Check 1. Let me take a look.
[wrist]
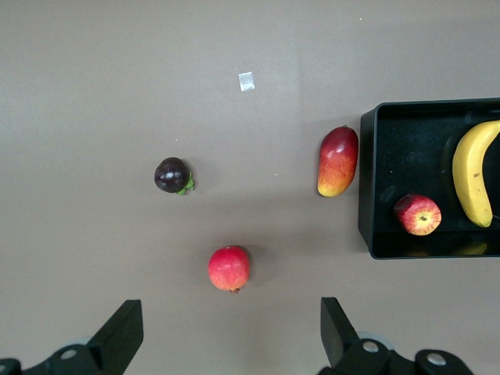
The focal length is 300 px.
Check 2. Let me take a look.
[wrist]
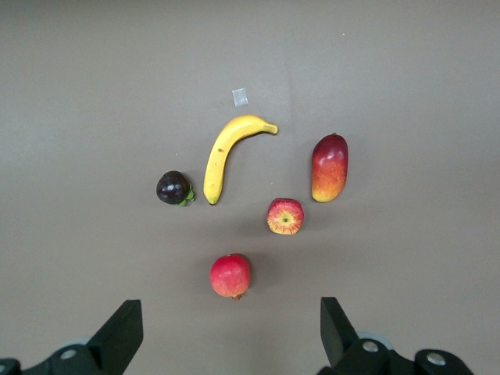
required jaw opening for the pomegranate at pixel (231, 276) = 8 cm
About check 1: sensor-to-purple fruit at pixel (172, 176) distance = 51 cm
